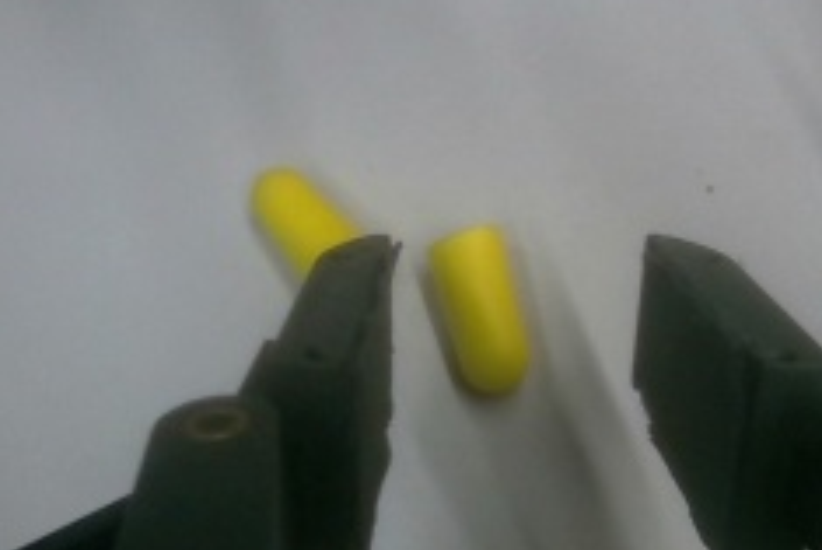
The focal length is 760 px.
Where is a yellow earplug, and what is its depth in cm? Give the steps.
Position in the image: (477, 292)
Edge pixels: (463, 233), (503, 393)
Apparent size = √((503 - 463)² + (393 - 233)²) = 165 px
True size ≈ 2.6 cm
Depth = focal length × true size / apparent size = 760 × 2.6 / 165 = 12.0 cm
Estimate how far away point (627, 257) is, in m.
0.13
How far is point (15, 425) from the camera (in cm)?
12.0
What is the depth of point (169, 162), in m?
0.14
